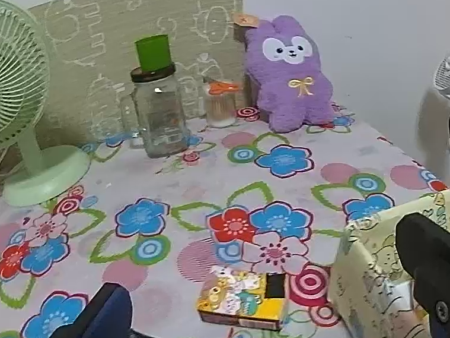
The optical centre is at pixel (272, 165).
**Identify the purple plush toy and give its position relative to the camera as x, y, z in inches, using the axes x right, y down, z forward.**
(0.3, -8.1, 23.5)

